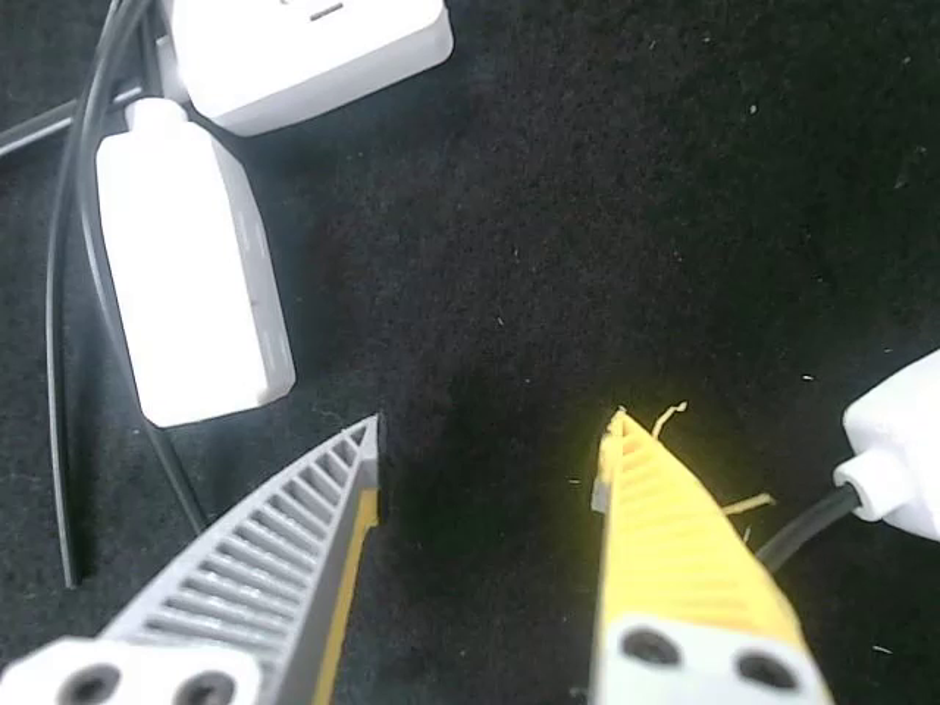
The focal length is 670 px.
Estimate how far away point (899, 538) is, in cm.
14.0
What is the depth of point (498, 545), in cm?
14.0
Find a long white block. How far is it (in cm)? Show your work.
Pixel: (193, 279)
Edges: (153, 99), (224, 414)
Size in pixels = √((224 - 153)² + (414 - 99)²) = 323 px
Real size ≈ 5.8 cm
Distance from the camera = focal length × real size / size in pixels = 670 × 5.8 / 323 = 12.0 cm
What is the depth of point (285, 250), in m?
0.140
